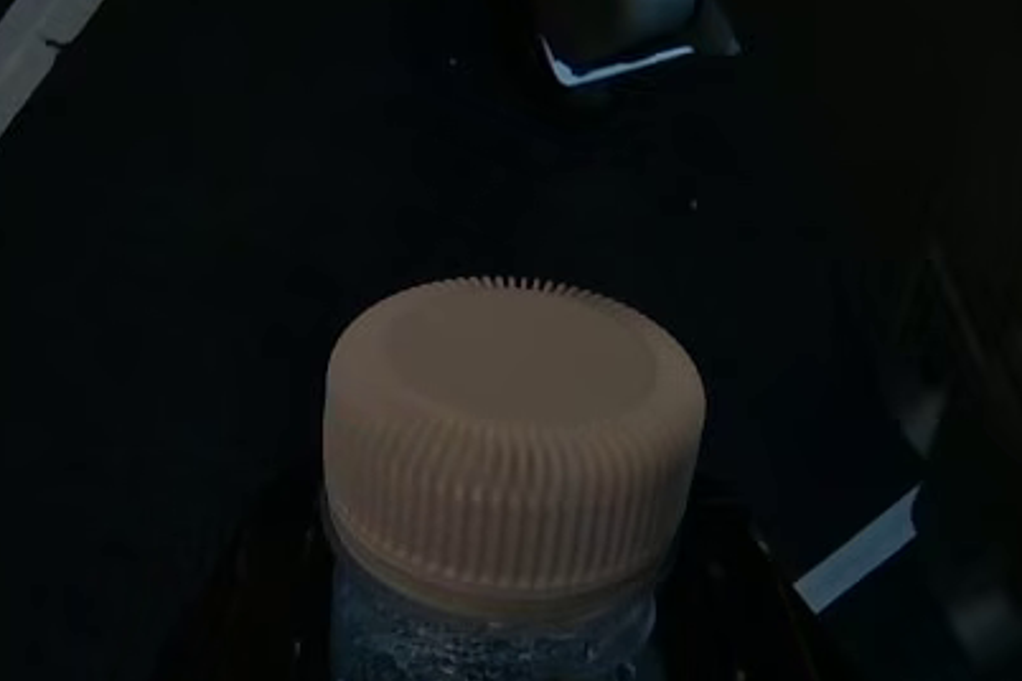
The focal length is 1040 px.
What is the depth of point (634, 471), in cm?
7.0
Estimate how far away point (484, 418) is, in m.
0.07
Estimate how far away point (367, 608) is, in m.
0.08
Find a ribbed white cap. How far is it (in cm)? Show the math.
Pixel: (509, 430)
Edge pixels: (323, 433), (693, 464)
Size in the image = √((693 − 323)² + (464 − 433)²) = 371 px
Actual size ≈ 2.7 cm
Distance from the camera = focal length × actual size ÷ size in the image = 1040 × 2.7 ÷ 371 = 7.6 cm
